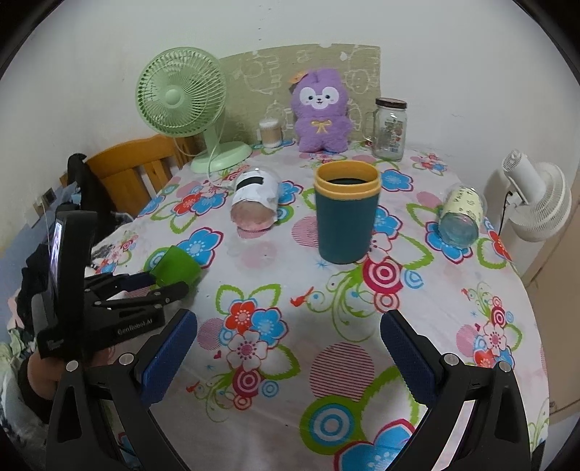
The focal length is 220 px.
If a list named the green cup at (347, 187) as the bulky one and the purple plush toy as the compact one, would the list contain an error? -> Yes
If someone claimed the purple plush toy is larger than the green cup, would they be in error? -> No
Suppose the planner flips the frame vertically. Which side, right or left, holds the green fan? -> Left
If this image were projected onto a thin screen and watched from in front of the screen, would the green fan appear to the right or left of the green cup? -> Left
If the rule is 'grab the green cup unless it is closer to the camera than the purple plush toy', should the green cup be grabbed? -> No
